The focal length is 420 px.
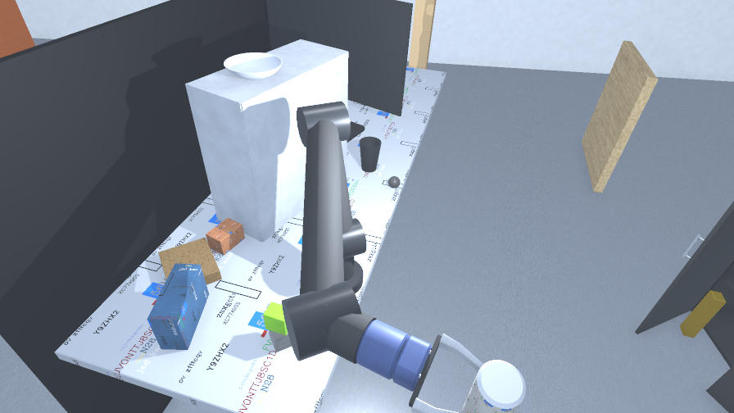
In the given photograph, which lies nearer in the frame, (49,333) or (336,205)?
(336,205)

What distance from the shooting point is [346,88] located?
1.254 m

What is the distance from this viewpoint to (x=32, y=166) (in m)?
0.851

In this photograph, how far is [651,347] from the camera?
1.800 m

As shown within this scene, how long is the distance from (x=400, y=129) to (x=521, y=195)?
49.86 inches

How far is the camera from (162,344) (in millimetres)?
882

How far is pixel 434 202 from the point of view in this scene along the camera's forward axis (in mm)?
2527

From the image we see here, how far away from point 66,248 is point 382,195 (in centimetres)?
85.6

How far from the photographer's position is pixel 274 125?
102.6 centimetres

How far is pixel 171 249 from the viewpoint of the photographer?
1080mm

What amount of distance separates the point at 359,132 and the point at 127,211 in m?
0.871

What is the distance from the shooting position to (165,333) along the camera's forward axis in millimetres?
858

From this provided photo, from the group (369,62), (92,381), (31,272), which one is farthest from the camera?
(369,62)

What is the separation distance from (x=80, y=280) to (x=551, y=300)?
1866 millimetres

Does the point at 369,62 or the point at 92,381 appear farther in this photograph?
the point at 369,62

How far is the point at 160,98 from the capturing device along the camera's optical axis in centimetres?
115.9

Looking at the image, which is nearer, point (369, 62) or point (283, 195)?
point (283, 195)

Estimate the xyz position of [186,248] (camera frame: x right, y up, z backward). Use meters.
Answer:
(-0.471, -0.110, -1.085)

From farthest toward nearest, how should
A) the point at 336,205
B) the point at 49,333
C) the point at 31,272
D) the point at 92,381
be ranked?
the point at 92,381, the point at 49,333, the point at 31,272, the point at 336,205

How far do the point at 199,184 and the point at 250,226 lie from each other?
0.392m

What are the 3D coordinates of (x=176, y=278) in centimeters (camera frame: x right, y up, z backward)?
(-41.7, -15.7, -91.1)

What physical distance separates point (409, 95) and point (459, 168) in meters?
0.999

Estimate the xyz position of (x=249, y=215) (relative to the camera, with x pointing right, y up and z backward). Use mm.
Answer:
(-317, -25, -1123)
